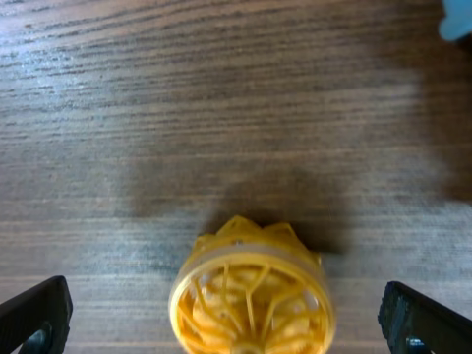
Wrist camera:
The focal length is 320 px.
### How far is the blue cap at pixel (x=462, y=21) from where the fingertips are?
87 millimeters.

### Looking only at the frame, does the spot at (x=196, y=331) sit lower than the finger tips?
Yes.

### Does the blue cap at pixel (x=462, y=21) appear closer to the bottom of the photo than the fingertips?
No.

